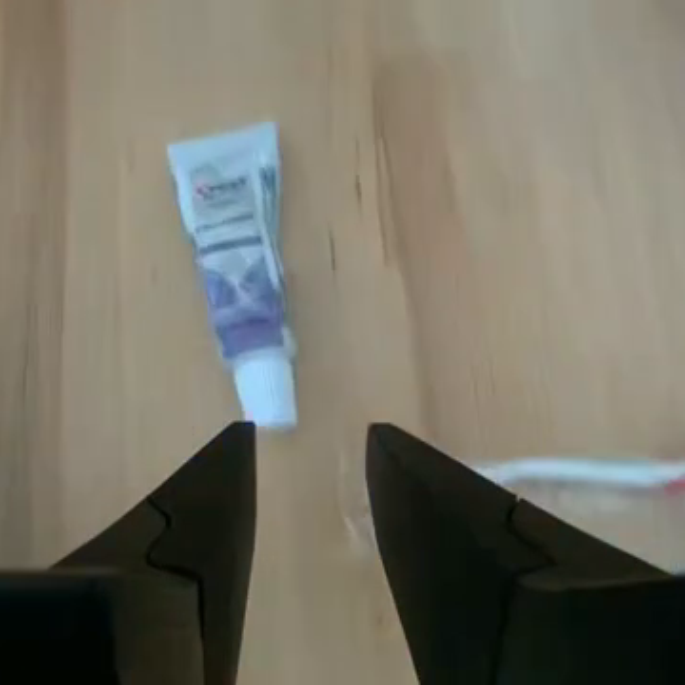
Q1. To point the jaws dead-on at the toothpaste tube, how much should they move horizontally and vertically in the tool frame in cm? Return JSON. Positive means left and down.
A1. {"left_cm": 2.1, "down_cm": -4.3}

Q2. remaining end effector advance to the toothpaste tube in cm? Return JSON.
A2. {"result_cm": 11.4}

